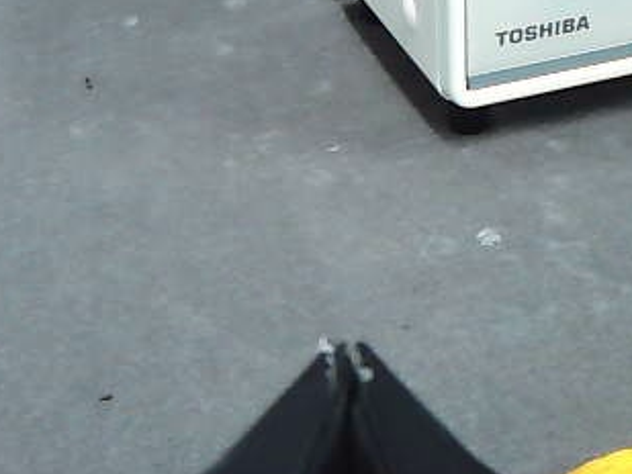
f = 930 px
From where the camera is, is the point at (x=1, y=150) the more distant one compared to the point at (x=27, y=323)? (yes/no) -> Yes.
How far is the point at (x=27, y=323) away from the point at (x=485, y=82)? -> Approx. 20.4 cm.
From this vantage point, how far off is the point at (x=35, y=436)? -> Approx. 29.8 cm.
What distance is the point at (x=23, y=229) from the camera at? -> Approx. 39.5 cm.
